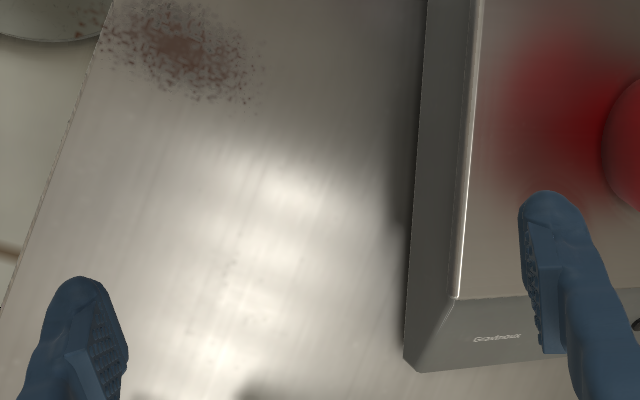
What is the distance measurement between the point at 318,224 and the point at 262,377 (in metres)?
0.136

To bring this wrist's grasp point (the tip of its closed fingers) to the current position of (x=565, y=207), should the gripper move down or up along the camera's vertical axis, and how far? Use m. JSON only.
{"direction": "up", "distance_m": 0.022}

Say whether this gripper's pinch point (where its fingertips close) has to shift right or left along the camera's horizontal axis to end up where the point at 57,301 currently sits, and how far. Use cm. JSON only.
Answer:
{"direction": "left", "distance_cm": 7.4}

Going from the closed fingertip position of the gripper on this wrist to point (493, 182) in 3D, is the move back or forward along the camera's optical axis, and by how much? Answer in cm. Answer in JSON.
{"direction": "forward", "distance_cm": 20.3}

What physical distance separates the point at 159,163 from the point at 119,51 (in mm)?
83

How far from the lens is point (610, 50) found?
15.33 inches

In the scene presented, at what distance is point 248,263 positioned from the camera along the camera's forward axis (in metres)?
0.445

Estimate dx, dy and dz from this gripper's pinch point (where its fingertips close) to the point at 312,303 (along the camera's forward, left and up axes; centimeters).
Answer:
(29.3, 0.5, -6.2)

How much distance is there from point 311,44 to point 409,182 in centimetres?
14.1

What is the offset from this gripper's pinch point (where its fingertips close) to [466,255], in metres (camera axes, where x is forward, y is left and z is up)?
(0.206, -0.102, -0.013)

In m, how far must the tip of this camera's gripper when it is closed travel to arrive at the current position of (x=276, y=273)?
0.283

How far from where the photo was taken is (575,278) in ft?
0.422

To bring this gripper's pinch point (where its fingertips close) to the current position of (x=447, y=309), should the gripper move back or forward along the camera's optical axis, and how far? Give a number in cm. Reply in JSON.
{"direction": "forward", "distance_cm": 23.9}

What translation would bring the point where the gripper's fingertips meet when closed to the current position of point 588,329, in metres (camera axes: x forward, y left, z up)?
(-0.064, -0.055, -0.001)

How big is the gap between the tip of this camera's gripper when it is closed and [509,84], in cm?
25.3

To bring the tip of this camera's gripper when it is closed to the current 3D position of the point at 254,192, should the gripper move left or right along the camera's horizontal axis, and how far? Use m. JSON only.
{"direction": "left", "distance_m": 0.050}

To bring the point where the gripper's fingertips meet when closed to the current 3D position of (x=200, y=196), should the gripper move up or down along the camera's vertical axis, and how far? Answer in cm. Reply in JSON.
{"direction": "up", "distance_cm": 2.7}

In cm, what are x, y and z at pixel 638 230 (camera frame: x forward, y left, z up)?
(42.5, -24.2, -2.3)

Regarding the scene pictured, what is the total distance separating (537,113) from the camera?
380 millimetres

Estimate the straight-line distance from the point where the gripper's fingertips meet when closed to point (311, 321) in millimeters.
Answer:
305
